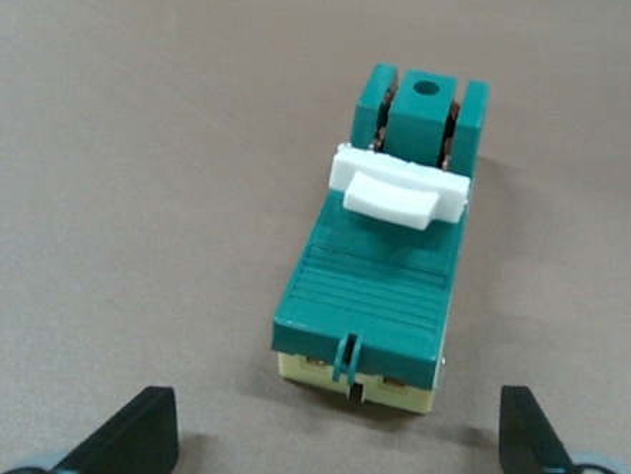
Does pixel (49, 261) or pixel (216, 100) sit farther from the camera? Pixel (216, 100)
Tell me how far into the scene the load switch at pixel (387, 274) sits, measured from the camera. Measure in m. Roughly 0.151 meters
